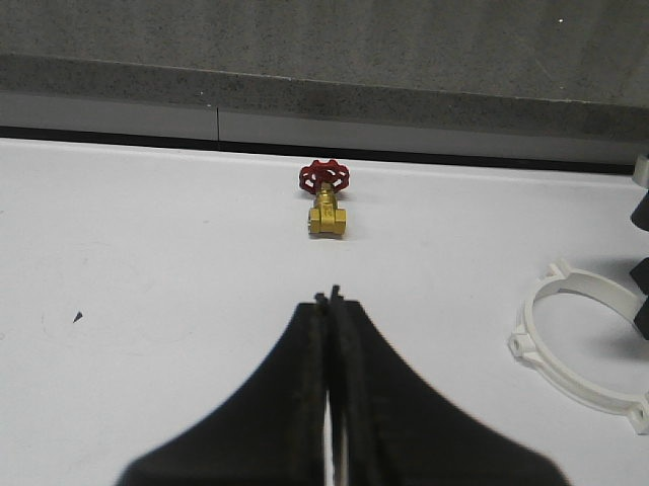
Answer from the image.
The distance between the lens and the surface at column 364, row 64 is twenty-three inches.
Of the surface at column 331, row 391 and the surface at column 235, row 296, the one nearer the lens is the surface at column 331, row 391.
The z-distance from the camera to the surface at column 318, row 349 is four inches.
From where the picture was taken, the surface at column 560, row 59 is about twenty-four inches away.
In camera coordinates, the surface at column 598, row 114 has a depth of twenty-two inches.
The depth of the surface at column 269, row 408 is three inches.
